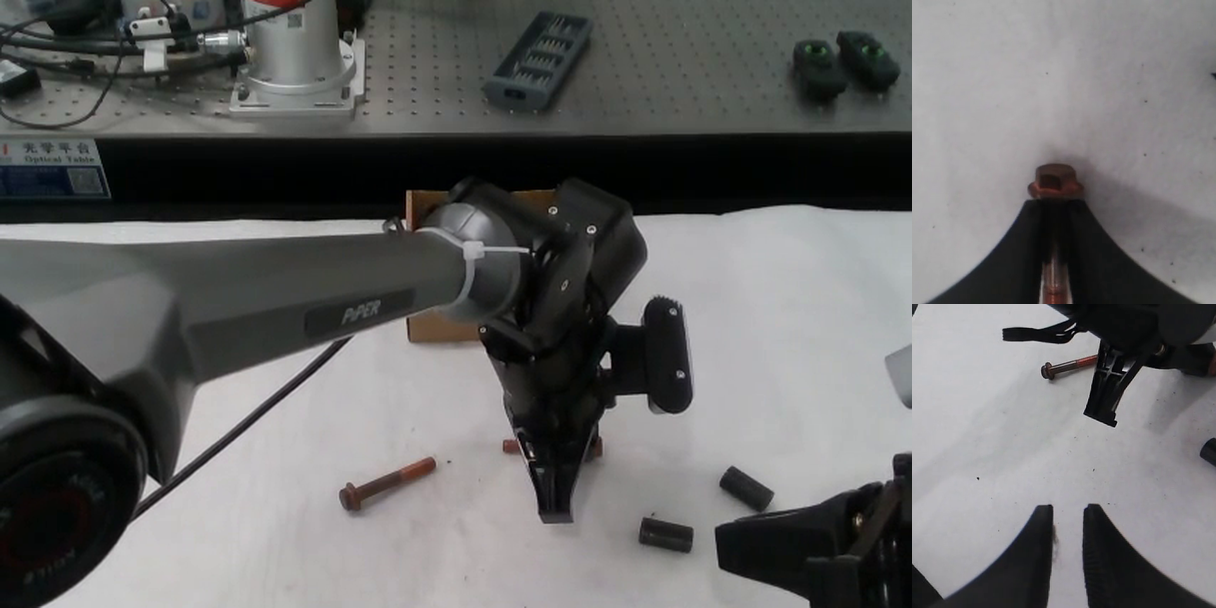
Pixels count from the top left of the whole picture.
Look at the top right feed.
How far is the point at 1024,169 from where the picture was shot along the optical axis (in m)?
0.13

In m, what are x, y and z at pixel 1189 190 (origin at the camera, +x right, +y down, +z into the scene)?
(0.045, 0.014, 0.116)

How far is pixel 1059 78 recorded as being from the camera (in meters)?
0.12

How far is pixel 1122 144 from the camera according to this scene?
4.63 inches

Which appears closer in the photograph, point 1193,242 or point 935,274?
point 1193,242

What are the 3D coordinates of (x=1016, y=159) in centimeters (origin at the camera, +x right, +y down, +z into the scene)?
(-2.0, 0.3, 12.7)

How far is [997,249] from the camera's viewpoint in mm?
83

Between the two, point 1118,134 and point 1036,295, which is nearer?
point 1036,295

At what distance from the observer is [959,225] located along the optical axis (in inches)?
5.40

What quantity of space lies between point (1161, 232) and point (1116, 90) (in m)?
0.06

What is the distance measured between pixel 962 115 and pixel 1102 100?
58 mm

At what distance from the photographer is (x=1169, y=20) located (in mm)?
108

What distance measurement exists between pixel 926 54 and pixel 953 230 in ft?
0.25

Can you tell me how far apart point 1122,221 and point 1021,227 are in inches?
1.78

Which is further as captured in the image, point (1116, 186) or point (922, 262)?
point (922, 262)

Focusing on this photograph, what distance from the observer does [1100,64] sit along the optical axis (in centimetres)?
11.4

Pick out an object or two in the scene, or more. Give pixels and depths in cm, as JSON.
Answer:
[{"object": "bolt", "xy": [1056, 181], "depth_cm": 11.0}]

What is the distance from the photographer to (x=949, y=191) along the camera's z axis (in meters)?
0.14
